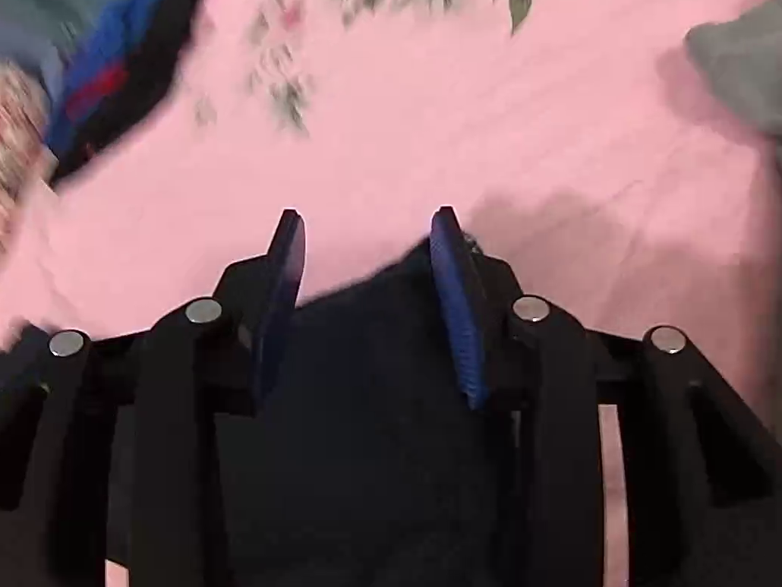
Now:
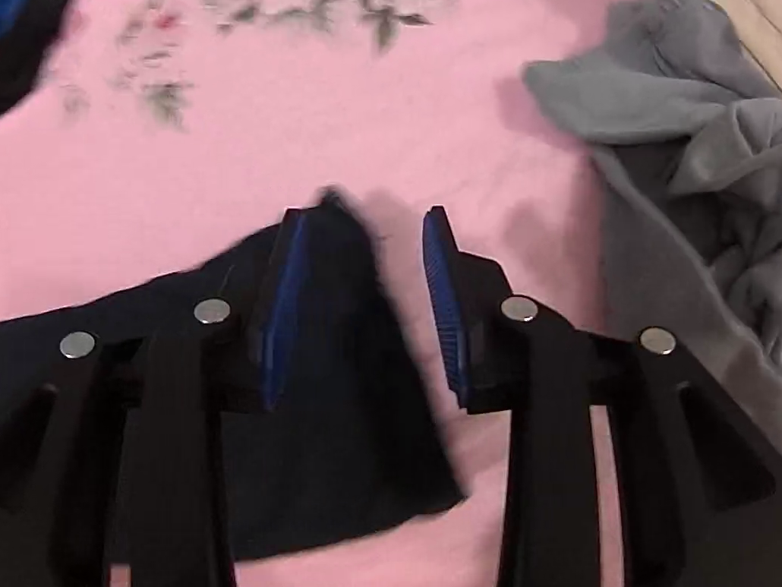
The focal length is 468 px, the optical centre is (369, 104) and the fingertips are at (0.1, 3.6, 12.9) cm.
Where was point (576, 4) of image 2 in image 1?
out of view
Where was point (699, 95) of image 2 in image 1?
out of view
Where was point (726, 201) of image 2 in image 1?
out of view
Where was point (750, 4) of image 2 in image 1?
out of view
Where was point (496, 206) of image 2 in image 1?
[661, 218]
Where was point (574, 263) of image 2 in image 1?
[747, 306]
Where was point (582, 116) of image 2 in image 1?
[759, 97]
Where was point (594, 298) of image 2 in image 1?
[764, 356]
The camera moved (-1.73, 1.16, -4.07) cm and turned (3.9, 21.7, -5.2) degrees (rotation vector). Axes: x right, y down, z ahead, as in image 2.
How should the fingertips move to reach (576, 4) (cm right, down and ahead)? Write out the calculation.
Match in image 1: out of view, so can't triangulate
Depth ≈ 26.8 cm
Right of the camera ≈ 13.0 cm
Down from the camera ≈ -6.2 cm
Offset = (right, down, depth) - fingertips = (13.0, -6.2, 26.8) - (0.1, 3.6, 12.9) = (12.9, -9.8, 13.9) cm
Between the fingers? no
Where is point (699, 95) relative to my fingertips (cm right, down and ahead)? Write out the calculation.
Match in image 1: out of view, so can't triangulate
Depth ≈ 16.7 cm
Right of the camera ≈ 14.4 cm
Down from the camera ≈ -0.4 cm
Offset = (right, down, depth) - fingertips = (14.4, -0.4, 16.7) - (0.1, 3.6, 12.9) = (14.3, -4.0, 3.8) cm
Between the fingers? no
